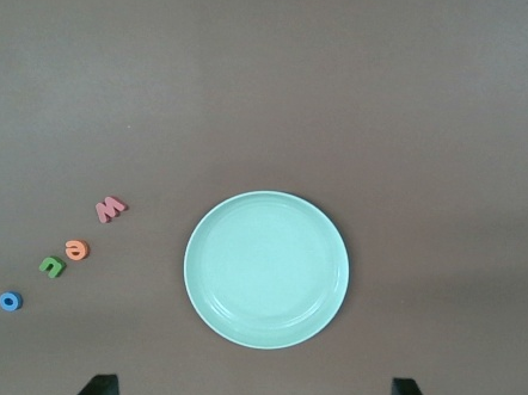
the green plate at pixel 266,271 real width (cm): 19.8
